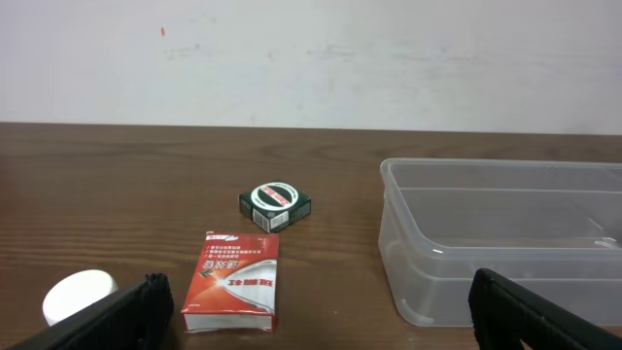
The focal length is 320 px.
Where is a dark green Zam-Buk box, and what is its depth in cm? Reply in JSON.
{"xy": [275, 204], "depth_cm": 36.3}
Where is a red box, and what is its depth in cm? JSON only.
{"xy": [231, 292], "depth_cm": 25.4}
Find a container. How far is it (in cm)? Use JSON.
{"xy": [517, 218], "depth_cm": 34.7}
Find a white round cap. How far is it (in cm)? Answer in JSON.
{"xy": [89, 285], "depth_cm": 16.5}
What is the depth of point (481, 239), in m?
0.367
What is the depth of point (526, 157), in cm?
56.1
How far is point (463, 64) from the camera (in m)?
0.574
